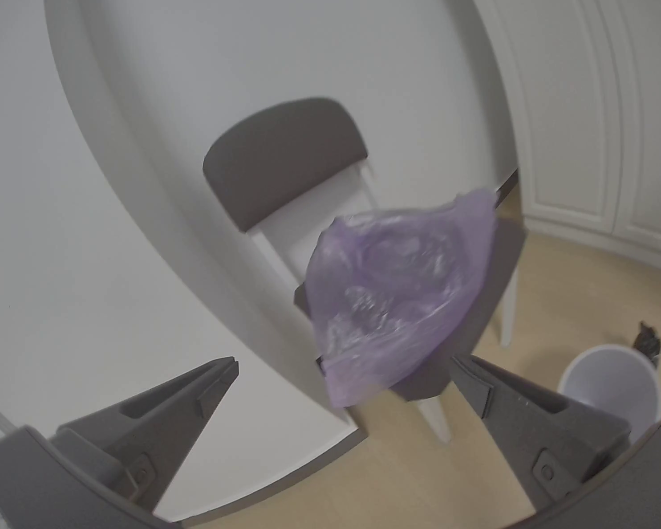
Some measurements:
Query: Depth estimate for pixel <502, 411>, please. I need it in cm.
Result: I'd estimate 5.6 cm.
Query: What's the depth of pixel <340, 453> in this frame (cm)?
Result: I'd say 54.5 cm.
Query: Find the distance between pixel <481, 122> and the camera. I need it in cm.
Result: It's about 81.9 cm away.
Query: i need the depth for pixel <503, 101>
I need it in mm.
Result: About 865 mm.
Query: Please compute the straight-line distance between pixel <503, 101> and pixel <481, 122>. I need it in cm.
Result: Close to 32.5 cm.
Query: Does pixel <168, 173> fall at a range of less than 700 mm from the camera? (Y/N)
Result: Y
